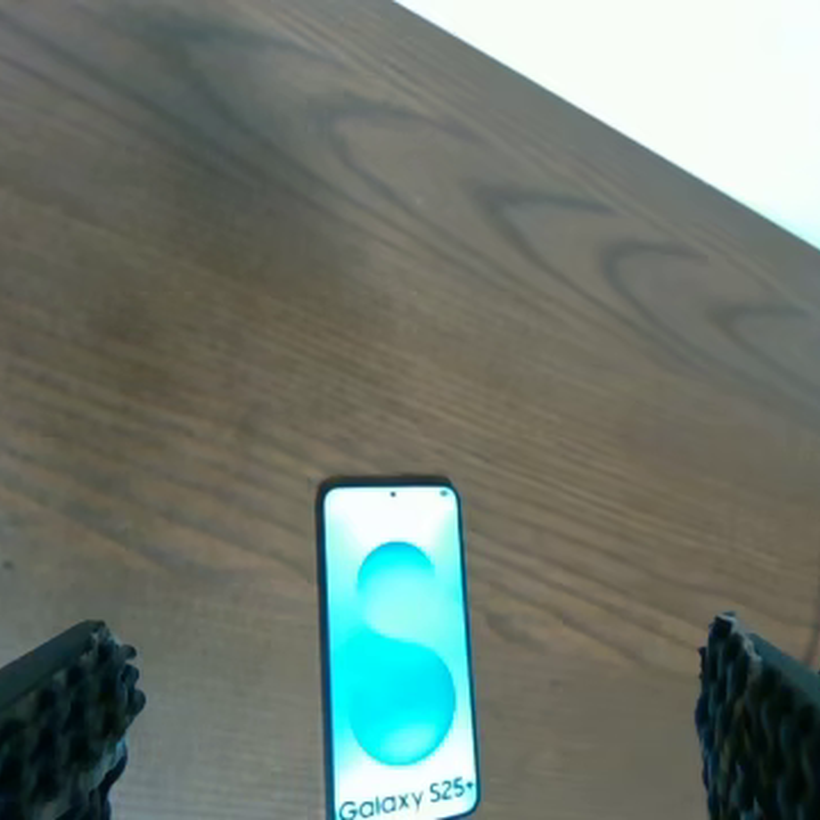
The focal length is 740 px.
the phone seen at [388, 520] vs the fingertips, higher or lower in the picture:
higher
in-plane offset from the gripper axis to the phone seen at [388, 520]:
left by 2 centimeters and down by 13 centimeters
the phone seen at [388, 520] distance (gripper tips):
26 centimeters
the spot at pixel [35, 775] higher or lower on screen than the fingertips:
lower
